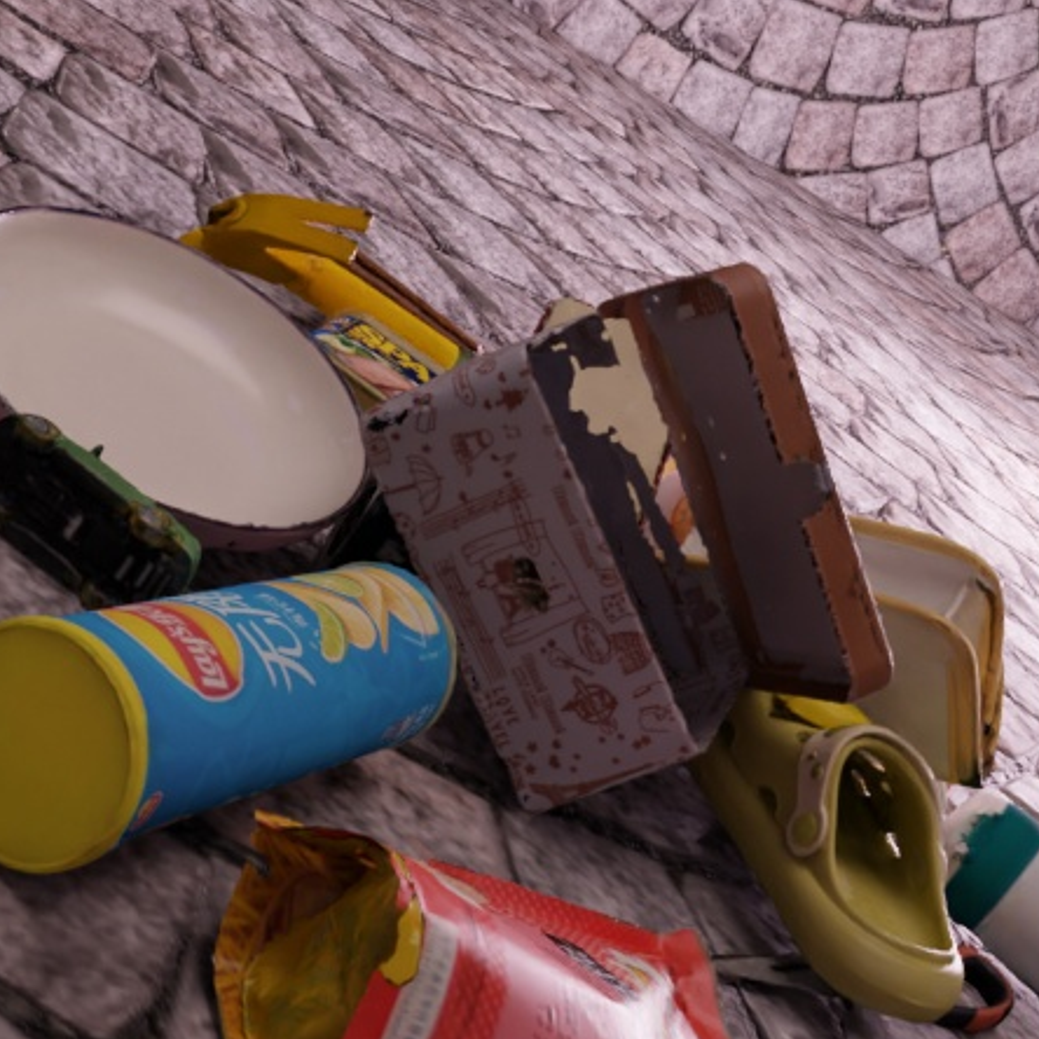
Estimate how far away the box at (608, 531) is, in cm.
86.5
